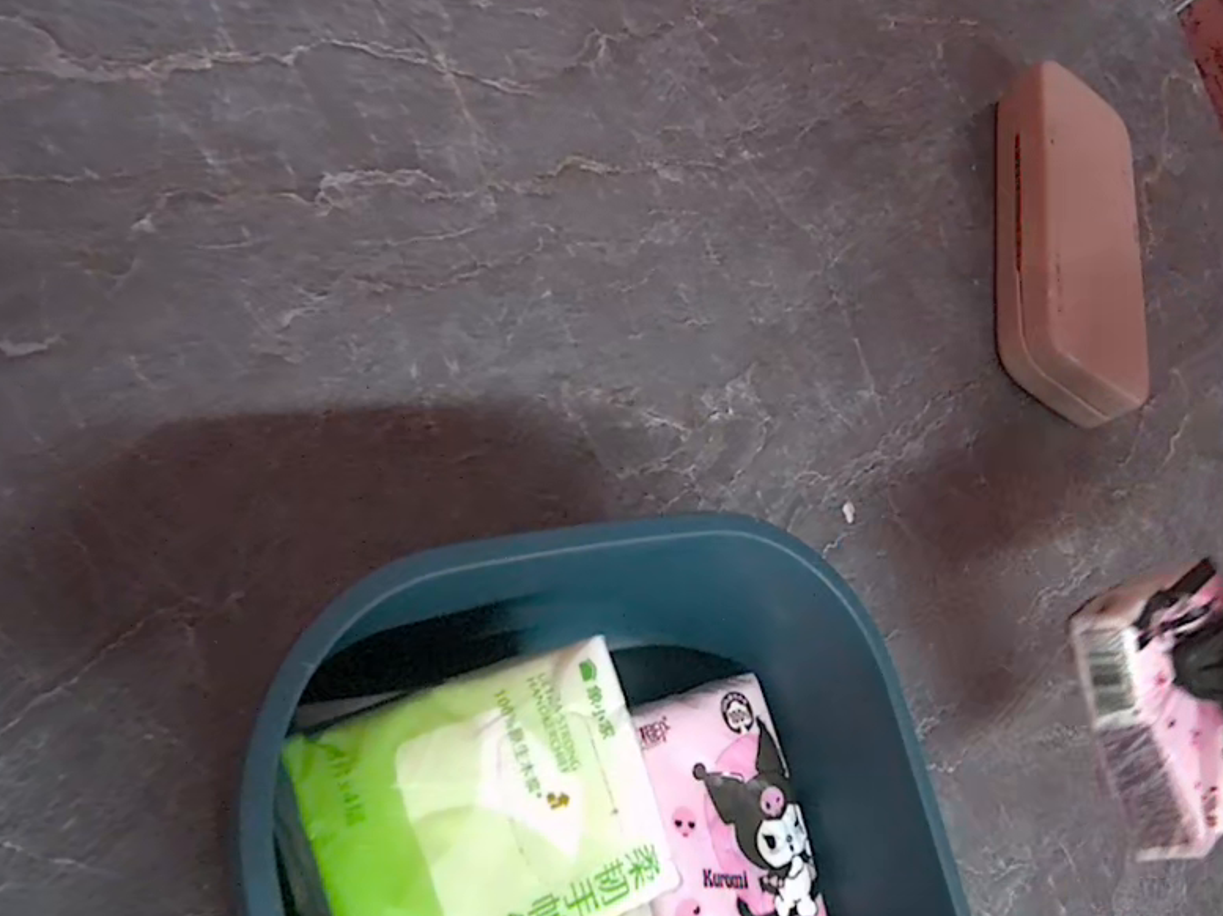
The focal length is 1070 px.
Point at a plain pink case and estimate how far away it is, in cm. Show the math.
Location: (1066, 243)
Edge pixels: (1055, 64), (1077, 425)
Size in pixels = √((1077 − 1055)² + (425 − 64)²) = 362 px
True size ≈ 16.8 cm
Distance = focal length × true size / size in pixels = 1070 × 16.8 / 362 = 49.7 cm
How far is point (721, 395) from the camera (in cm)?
36.0
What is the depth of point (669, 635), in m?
0.30
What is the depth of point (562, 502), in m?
0.31
